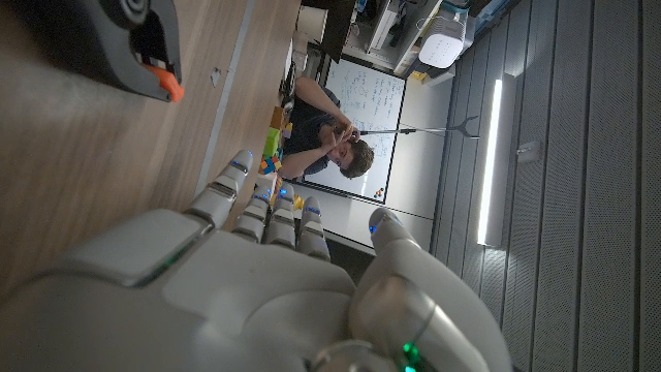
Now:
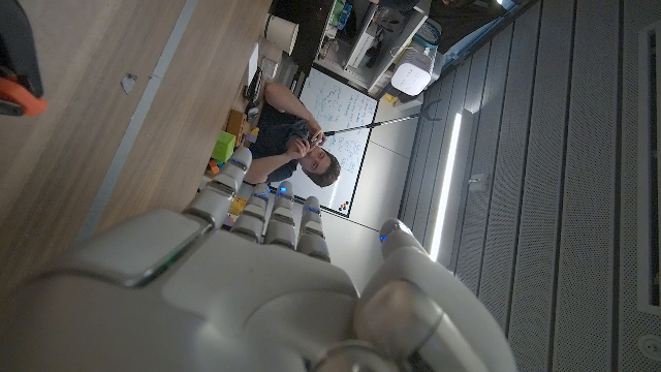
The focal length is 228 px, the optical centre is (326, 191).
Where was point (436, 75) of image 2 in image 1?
[469, 42]
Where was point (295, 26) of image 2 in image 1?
[325, 12]
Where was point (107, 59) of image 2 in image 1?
[203, 54]
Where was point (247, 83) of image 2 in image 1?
[284, 77]
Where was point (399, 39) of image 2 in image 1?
[424, 10]
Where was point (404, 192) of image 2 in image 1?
[441, 173]
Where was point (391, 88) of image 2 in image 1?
[419, 64]
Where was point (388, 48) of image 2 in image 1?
[413, 21]
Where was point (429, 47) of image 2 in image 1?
[459, 11]
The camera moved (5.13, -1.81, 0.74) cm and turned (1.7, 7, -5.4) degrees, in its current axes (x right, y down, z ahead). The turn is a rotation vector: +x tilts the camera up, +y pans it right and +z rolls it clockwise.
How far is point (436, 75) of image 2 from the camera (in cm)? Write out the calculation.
Same point in image 1: (469, 42)
Lens distortion: small, but non-square pixels can throw off triangulation
Depth ≈ 219.5 cm
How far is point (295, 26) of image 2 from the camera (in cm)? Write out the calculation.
Same point in image 1: (325, 12)
Lens distortion: small, but non-square pixels can throw off triangulation
Depth ≈ 71.1 cm
